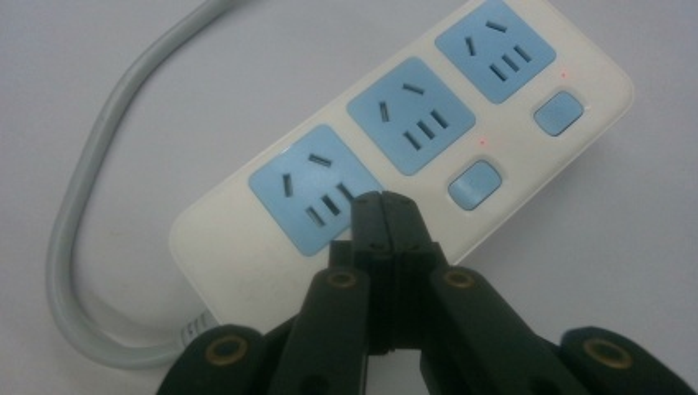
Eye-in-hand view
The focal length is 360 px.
Tell me the distance from the viewpoint to pixel (422,321). -> roughly 7.8 cm
Find the distance between pixel (609,178) and the camera. -> roughly 15.1 cm
Please tell me the depth of pixel (412,124) as seen from the camera. -> roughly 12.3 cm
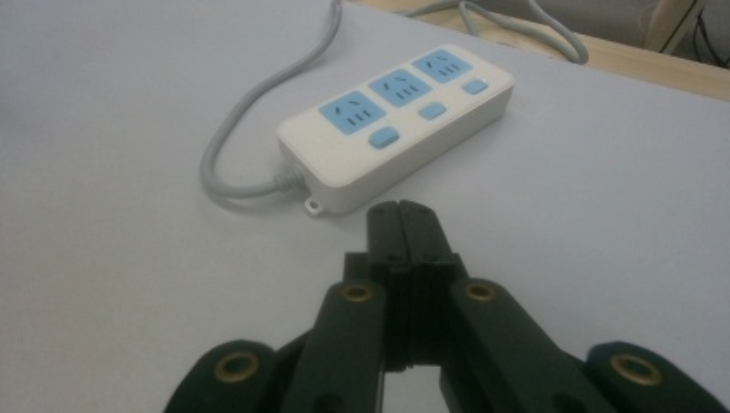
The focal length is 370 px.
Tell me the distance from the viewpoint to pixel (365,336). -> roughly 6.1 cm
Find the distance between pixel (341,157) and the camera. -> roughly 22.2 cm
Please tell me the depth of pixel (679,33) as seen from the camera. -> roughly 127.3 cm
